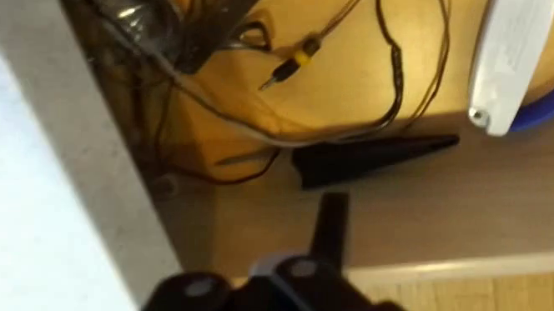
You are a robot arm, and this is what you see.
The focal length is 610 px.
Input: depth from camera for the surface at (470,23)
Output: 306mm
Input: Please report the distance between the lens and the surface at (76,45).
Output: 225mm
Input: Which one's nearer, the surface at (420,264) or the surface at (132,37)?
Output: the surface at (420,264)
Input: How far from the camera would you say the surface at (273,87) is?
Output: 355mm
